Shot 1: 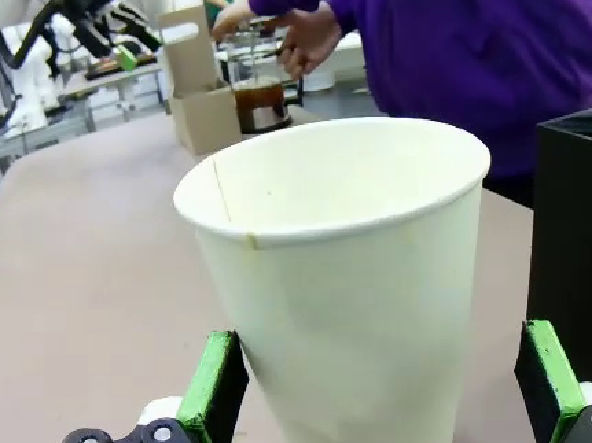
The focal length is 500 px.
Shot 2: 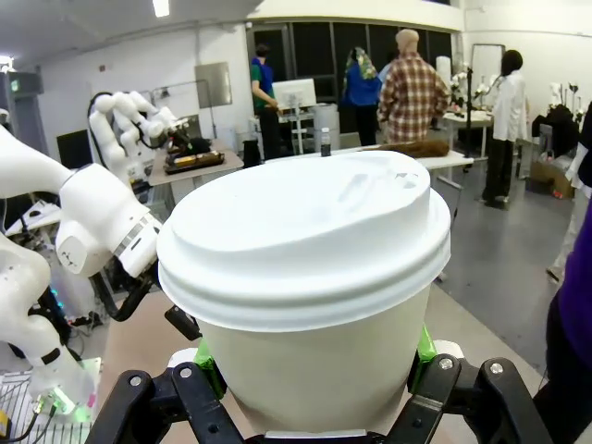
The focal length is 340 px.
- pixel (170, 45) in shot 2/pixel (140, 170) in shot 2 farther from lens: pixel (170, 45) in shot 2
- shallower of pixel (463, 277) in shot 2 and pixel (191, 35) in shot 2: pixel (463, 277) in shot 2
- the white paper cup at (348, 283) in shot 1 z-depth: 9.9 cm
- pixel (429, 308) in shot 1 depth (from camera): 10.9 cm
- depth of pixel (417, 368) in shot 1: 12.0 cm
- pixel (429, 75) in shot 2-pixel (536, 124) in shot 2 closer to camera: pixel (429, 75) in shot 2
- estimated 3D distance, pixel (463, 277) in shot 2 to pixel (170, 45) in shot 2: 572.7 cm
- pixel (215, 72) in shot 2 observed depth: 551.3 cm
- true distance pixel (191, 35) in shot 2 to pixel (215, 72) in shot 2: 84.8 cm
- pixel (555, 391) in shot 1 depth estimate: 9.5 cm
